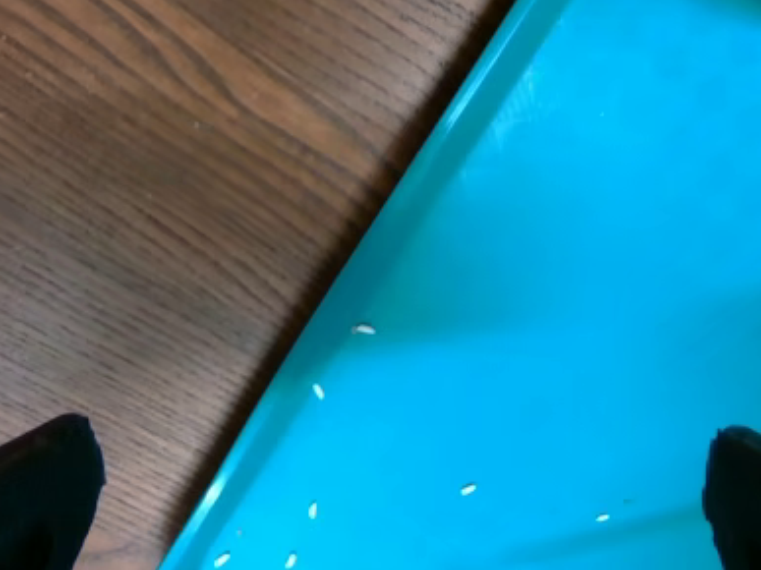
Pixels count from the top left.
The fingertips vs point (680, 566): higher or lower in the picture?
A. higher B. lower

A

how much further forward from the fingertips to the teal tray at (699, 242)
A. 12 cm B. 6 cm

A

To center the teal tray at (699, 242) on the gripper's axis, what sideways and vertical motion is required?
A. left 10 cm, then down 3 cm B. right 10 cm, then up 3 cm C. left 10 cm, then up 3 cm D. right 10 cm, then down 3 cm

D

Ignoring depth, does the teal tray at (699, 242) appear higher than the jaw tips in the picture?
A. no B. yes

B

